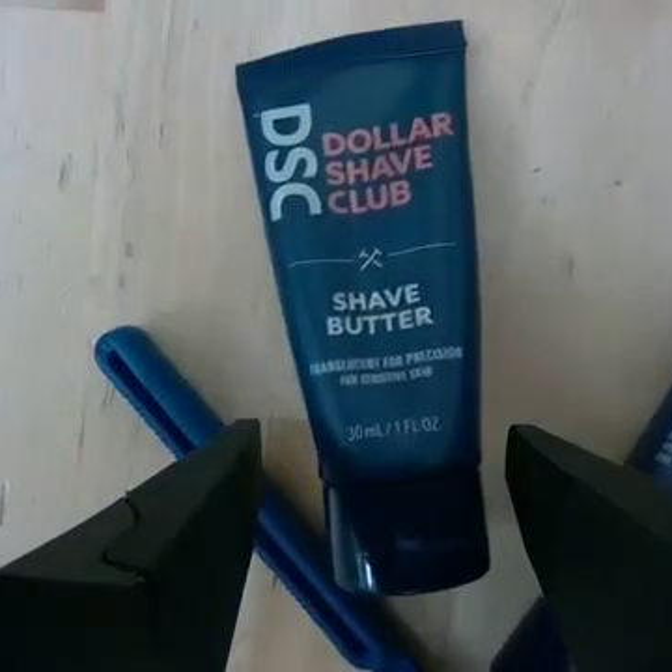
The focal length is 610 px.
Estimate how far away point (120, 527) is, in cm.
6.7
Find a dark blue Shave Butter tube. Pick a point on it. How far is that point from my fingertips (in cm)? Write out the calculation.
Where the fingertips would meet: pixel (386, 448), depth: about 11.0 cm
Dark blue Shave Butter tube: pixel (368, 280), depth: about 10.1 cm
Forward = object depth - fingertip depth = 10.1 - 11.0 = -0.9 cm
Right of the fingertips: about -0.4 cm
Down from the fingertips: about -2.9 cm
Distance = sqrt(forward^2 + right^2 + down^2) = sqrt((-0.9)^2 + (-0.4)^2 + (-2.9)^2) = 3.1 cm
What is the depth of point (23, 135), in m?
0.12
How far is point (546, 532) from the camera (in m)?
0.09
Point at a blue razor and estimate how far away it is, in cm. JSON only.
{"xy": [168, 402], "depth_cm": 11.8}
